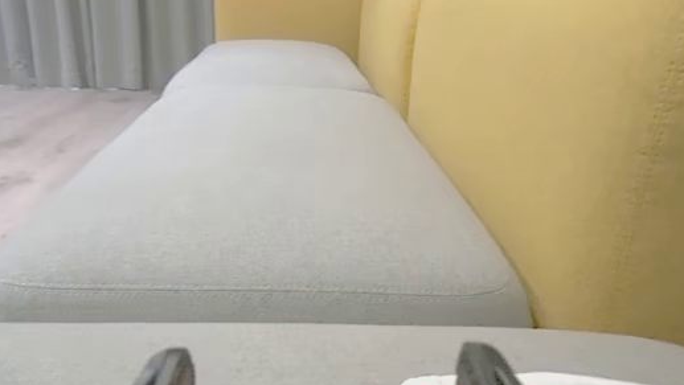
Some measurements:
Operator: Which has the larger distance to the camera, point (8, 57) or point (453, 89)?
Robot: point (8, 57)
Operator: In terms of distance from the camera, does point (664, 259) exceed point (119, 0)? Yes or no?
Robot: no
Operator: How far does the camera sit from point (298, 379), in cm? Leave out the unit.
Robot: 38
